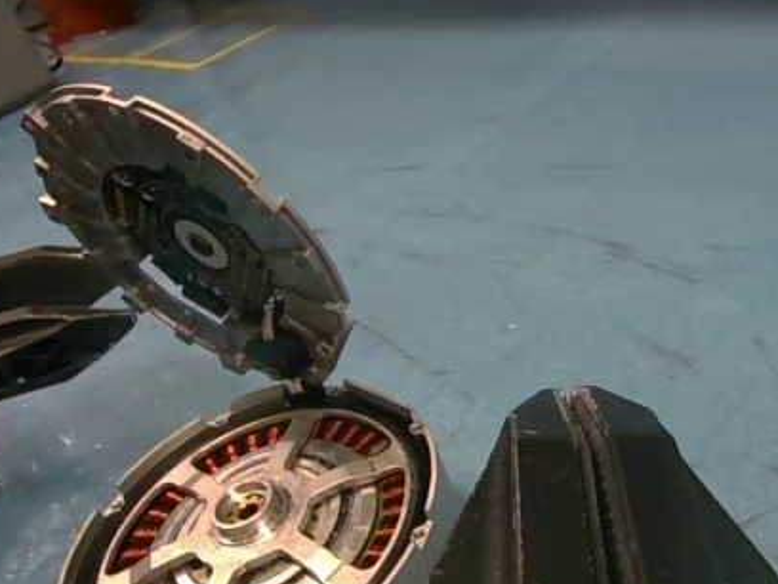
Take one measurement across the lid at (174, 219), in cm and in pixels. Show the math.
Real size ≈ 9.5 cm
Edge pixels: (49, 94), (327, 372)
Size in the image = √((327 - 49)² + (372 - 94)²) = 393 px
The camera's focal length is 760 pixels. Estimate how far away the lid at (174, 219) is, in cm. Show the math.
Distance = focal length · real size / size in the image = 760 · 9.5 / 393 = 18.4 cm
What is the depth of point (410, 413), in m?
0.195
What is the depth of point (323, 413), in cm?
20.8
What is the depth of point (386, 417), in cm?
20.2
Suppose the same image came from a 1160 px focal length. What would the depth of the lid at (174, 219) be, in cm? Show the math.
Distance = focal length · real size / size in the image = 1160 · 9.5 / 393 = 28.0 cm
